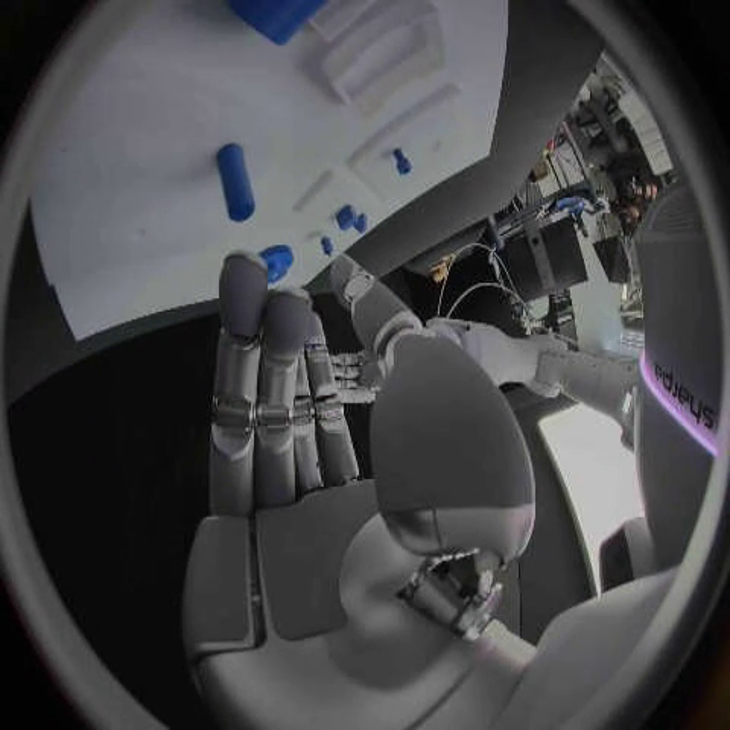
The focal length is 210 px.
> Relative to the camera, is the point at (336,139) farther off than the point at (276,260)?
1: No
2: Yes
1
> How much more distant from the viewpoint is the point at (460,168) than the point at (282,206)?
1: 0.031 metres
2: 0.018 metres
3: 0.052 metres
3
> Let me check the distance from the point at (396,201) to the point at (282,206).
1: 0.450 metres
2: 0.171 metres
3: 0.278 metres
2
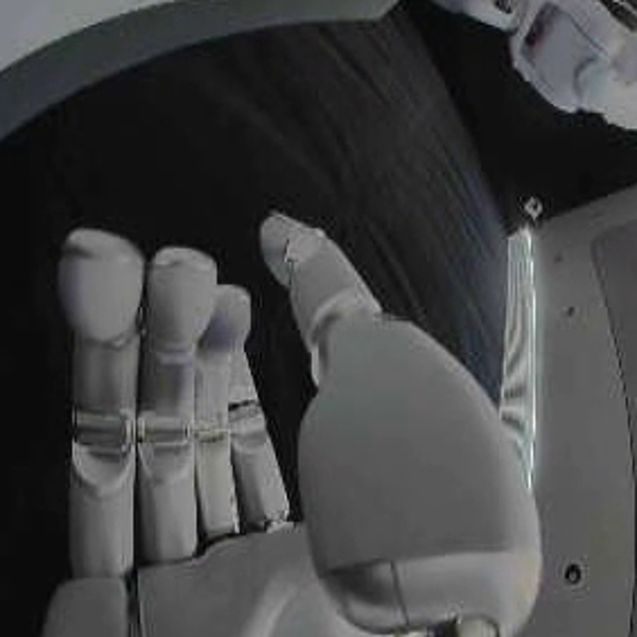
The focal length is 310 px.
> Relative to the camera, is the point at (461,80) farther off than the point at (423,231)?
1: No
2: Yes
2
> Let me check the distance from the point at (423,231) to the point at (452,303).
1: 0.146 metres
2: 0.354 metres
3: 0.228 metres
2
